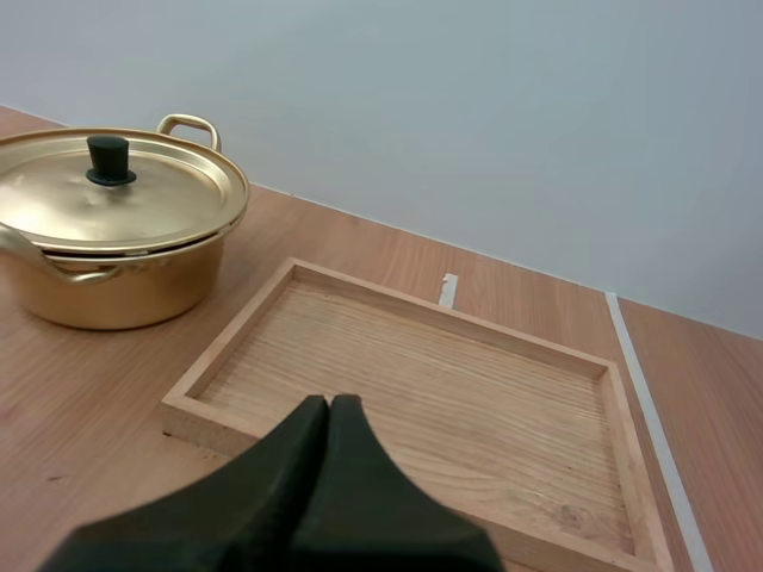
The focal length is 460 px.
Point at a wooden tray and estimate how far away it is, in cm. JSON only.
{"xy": [405, 380], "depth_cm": 30.2}
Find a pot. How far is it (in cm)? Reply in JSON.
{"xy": [113, 231], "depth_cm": 25.9}
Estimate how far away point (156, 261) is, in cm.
25.9
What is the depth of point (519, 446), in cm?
27.8
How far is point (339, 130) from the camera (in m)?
0.453
